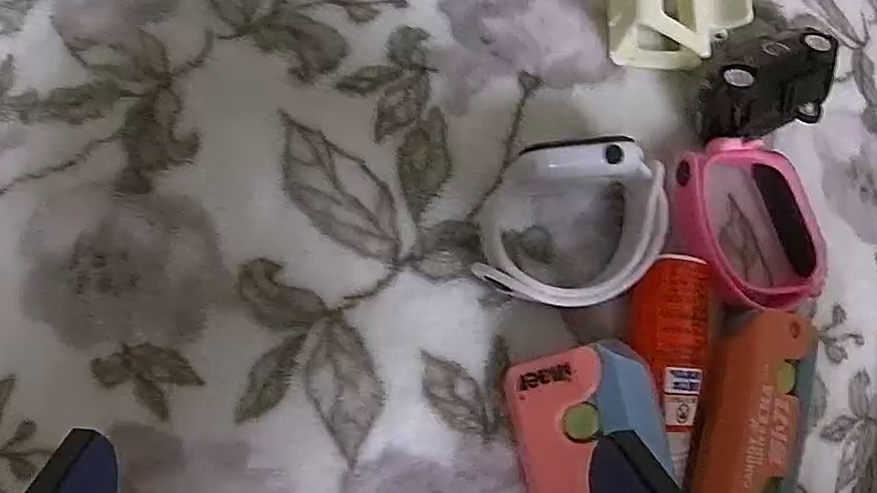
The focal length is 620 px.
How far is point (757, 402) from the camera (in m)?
0.150
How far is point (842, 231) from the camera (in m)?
0.177
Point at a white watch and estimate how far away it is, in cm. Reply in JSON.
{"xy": [615, 159], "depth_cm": 15.3}
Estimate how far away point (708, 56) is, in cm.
17.1
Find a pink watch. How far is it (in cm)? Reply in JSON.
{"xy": [739, 204], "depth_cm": 18.1}
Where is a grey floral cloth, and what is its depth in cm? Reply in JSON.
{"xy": [114, 77], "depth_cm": 19.9}
